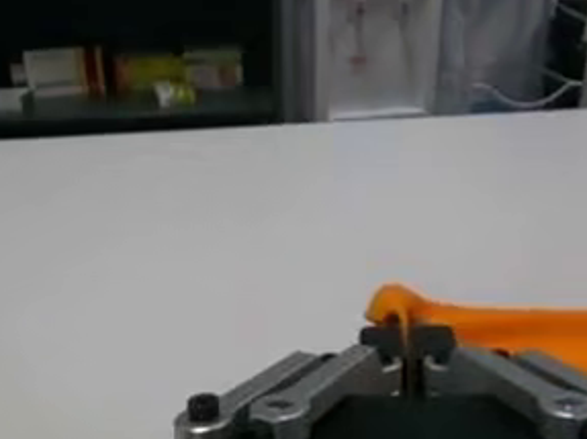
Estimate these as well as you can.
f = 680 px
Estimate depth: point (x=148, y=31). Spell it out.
one thousand seven hundred fifty-five millimetres

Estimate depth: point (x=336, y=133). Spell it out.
six hundred thirty-five millimetres

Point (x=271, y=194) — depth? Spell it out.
five hundred thirty-four millimetres

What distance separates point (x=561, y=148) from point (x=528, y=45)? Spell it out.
one thousand four hundred sixty-one millimetres

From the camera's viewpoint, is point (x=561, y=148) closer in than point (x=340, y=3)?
yes

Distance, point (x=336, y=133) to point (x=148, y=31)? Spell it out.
one thousand two hundred fifty-nine millimetres

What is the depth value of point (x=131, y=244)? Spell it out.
four hundred eighty millimetres

